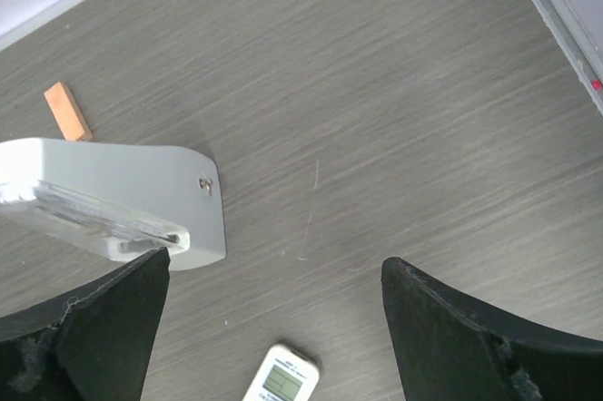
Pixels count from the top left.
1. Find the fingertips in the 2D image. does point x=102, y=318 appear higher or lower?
lower
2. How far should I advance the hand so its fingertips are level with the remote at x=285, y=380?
25 mm
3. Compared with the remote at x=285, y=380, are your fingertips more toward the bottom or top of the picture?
top
